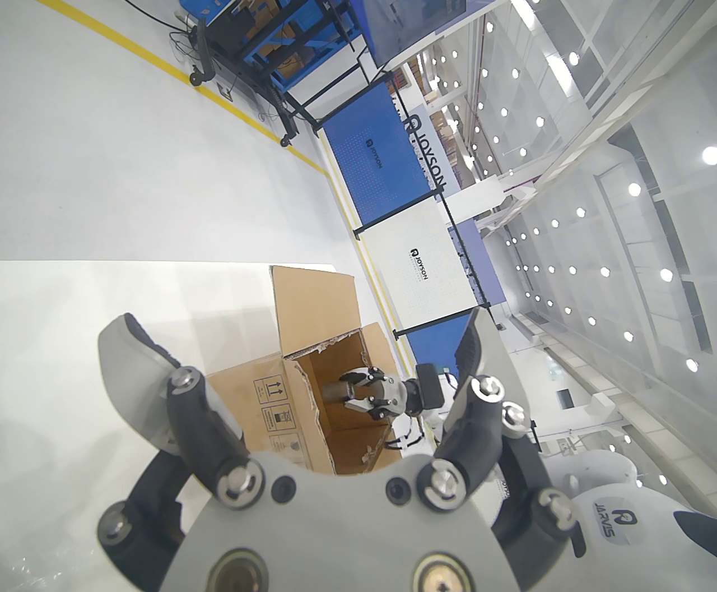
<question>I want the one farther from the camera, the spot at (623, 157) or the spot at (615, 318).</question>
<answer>spot at (615, 318)</answer>
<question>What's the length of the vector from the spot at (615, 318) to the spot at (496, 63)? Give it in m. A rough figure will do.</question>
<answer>5.2</answer>
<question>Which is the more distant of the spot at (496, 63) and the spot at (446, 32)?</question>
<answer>spot at (496, 63)</answer>
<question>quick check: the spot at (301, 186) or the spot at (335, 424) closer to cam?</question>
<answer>spot at (335, 424)</answer>
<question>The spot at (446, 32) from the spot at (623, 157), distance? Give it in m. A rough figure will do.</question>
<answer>3.2</answer>
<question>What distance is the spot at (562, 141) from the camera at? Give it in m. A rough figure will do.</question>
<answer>4.1</answer>
